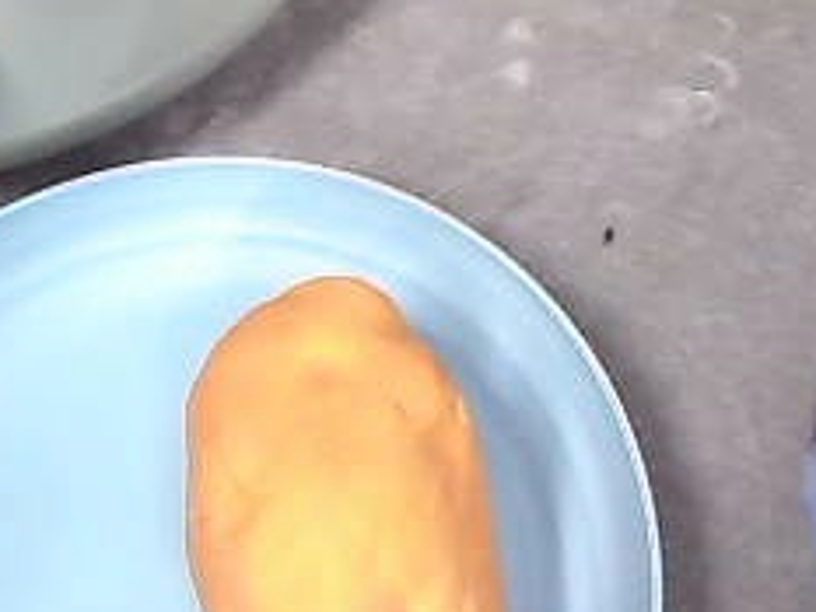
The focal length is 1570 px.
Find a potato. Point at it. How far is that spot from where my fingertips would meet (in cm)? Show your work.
Where the fingertips would meet: pixel (265, 428), depth ≈ 13.4 cm
Potato: pixel (344, 505), depth ≈ 29.1 cm
Forward = object depth − fingertip depth = 29.1 − 13.4 = 15.7 cm
Right of the fingertips ≈ 1.5 cm
Down from the fingertips ≈ 4.4 cm
Total distance = √(forward² + right² + down²) = √(15.7² + 1.5² + 4.4²) = 16.4 cm
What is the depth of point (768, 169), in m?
0.387
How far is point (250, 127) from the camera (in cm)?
42.1
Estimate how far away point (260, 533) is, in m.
0.293
